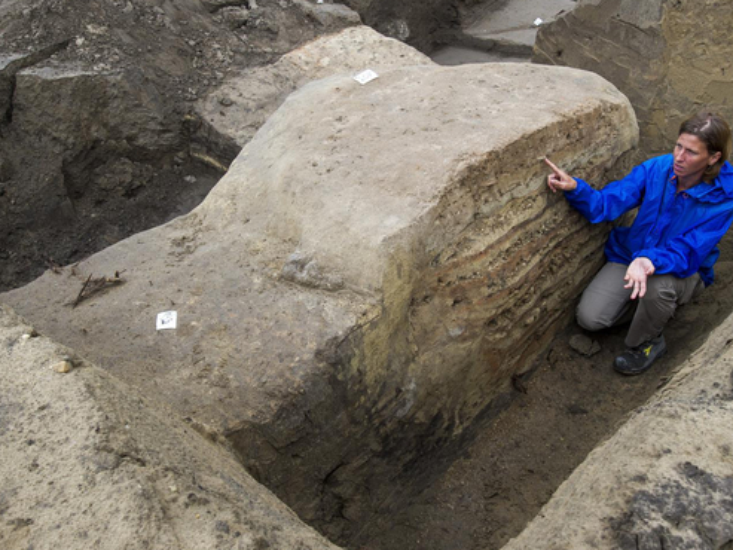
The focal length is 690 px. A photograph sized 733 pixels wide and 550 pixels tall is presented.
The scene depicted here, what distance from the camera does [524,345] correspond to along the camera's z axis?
123 inches

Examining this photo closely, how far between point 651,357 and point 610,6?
6.99 feet

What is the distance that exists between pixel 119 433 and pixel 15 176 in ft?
10.1

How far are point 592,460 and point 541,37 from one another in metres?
3.43

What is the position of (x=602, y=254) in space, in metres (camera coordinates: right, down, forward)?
(1.15, -0.10, 3.32)

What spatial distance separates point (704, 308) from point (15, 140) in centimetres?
381

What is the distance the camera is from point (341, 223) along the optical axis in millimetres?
2457

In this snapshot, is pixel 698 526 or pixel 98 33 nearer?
pixel 698 526

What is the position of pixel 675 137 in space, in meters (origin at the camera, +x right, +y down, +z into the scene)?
(1.76, -0.78, 3.87)

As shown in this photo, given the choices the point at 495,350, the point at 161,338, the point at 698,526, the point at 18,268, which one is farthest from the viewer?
the point at 18,268

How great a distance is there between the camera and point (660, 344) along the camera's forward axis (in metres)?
3.20

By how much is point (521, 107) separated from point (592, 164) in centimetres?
44

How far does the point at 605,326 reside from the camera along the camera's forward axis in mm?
3191

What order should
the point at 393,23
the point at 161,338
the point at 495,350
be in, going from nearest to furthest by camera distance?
1. the point at 161,338
2. the point at 495,350
3. the point at 393,23

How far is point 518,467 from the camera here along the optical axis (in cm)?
301

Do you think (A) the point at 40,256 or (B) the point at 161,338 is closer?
(B) the point at 161,338

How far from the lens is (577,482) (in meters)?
1.80

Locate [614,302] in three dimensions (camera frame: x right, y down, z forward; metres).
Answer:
(1.14, 0.13, 3.15)

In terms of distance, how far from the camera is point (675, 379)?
211 cm

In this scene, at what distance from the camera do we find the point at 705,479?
1505 mm

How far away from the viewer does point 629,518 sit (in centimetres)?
150

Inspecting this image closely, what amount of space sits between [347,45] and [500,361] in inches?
112

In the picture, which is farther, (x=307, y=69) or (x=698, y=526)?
(x=307, y=69)
